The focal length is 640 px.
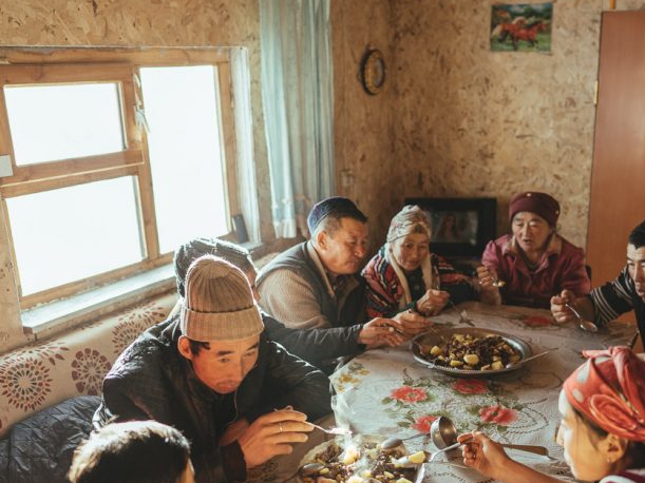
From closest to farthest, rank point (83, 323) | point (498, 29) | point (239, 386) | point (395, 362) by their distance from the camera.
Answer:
point (239, 386) < point (395, 362) < point (83, 323) < point (498, 29)

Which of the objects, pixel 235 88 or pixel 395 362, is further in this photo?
pixel 235 88

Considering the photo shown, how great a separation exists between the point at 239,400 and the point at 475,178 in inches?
137

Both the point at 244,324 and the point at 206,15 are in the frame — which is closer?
the point at 244,324

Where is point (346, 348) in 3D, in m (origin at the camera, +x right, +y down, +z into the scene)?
(0.10, 0.43, 2.57)

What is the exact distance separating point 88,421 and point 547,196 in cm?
241

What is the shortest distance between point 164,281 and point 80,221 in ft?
1.63

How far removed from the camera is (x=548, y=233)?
10.7 feet

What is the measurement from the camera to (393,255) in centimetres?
305

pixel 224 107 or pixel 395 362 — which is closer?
pixel 395 362

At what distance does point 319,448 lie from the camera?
1.74 meters

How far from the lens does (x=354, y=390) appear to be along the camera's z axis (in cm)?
215

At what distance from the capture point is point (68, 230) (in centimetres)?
330

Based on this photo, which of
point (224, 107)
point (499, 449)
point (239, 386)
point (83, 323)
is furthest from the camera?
point (224, 107)

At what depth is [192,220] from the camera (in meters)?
3.95

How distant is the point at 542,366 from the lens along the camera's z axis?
7.34ft

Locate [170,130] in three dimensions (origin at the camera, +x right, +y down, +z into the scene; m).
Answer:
(-0.85, -0.63, 3.77)

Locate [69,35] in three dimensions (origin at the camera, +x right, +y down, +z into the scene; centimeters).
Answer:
(-109, -89, 295)

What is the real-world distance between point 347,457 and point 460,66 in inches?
153

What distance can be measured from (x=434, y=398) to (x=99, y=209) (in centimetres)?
214

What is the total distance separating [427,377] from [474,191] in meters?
3.09

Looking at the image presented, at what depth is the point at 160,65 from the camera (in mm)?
3501

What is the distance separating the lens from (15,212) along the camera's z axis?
300 cm
